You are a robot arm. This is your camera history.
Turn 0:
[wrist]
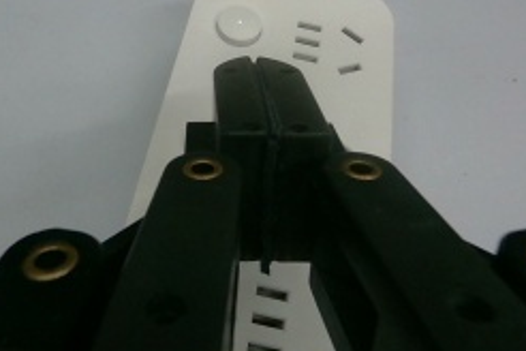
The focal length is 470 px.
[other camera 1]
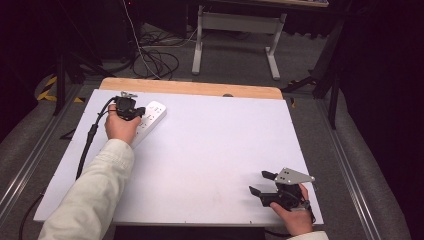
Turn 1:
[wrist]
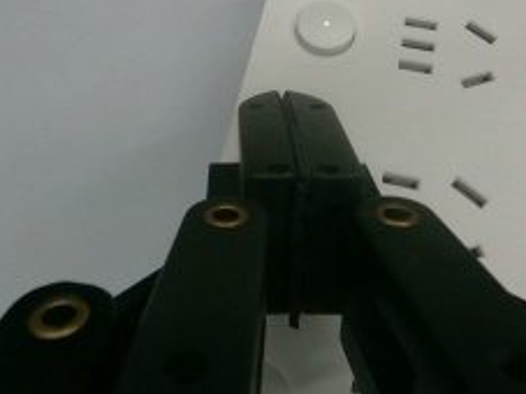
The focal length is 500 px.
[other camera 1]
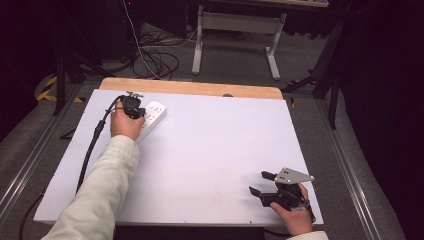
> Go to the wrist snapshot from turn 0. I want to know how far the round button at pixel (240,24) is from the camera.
148 millimetres or so.
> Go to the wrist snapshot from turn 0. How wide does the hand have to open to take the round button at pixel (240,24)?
Close to 14 millimetres.
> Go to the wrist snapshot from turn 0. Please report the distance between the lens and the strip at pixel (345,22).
154 millimetres, roughly.
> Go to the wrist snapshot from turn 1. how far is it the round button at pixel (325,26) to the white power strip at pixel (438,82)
Close to 30 millimetres.
